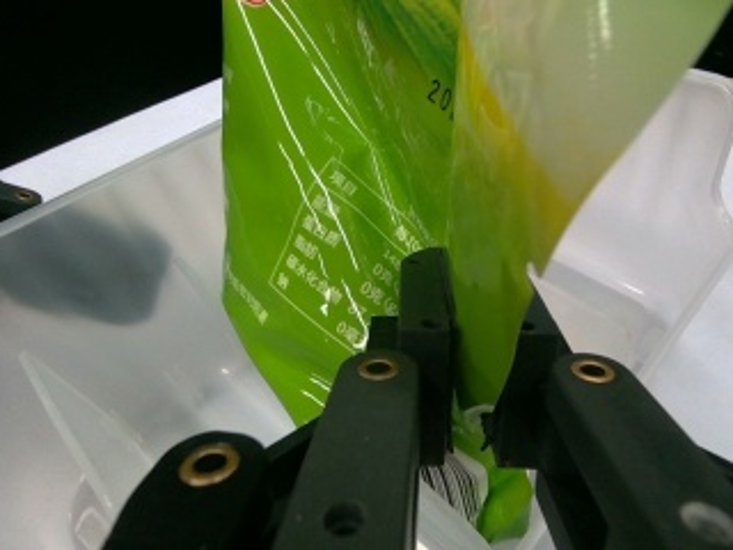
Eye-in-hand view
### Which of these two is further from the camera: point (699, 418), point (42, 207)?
Probably point (699, 418).

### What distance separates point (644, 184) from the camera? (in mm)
Its depth is about 178 millimetres.

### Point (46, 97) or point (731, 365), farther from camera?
Point (46, 97) is further away.

